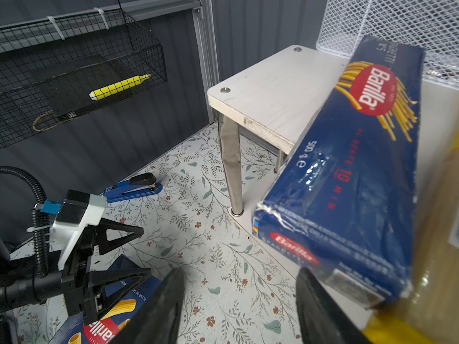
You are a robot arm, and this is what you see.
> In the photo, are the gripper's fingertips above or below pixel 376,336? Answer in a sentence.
The gripper's fingertips appear above pixel 376,336 in the photo.
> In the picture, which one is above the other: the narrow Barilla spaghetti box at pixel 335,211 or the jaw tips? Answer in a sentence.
In the picture, the narrow Barilla spaghetti box at pixel 335,211 is above the jaw tips.
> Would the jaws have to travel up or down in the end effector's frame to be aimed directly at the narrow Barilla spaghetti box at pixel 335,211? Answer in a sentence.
To aim directly at the narrow Barilla spaghetti box at pixel 335,211, the end effector must shift, in its own frame, up.
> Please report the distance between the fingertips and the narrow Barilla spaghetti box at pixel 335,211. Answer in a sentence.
The gap from the gripper tips to the narrow Barilla spaghetti box at pixel 335,211 is around 5.6 centimeters.
